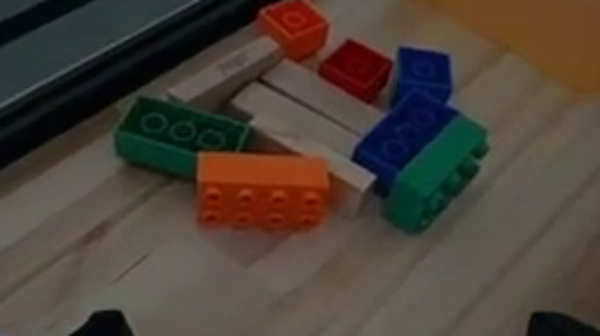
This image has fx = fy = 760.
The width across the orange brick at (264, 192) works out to 3.7 centimeters.
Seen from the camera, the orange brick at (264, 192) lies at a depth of 36.8 centimeters.
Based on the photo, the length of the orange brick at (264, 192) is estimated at 6.4 centimeters.
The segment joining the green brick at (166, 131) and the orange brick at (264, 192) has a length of 6.7 centimeters.
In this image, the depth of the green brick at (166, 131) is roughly 39.6 centimeters.
